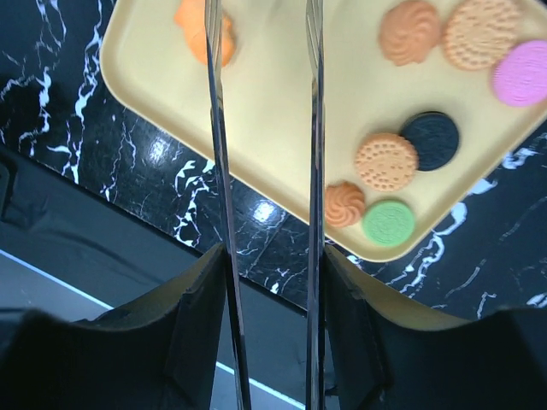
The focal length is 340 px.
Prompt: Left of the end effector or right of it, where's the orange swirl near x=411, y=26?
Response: Right, I think.

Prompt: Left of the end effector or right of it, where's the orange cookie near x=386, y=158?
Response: Right, I think.

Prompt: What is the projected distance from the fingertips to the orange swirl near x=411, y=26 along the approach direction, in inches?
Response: Close to 6.3 in.

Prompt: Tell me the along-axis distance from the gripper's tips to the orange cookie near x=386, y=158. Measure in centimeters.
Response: Estimated 11.5 cm.

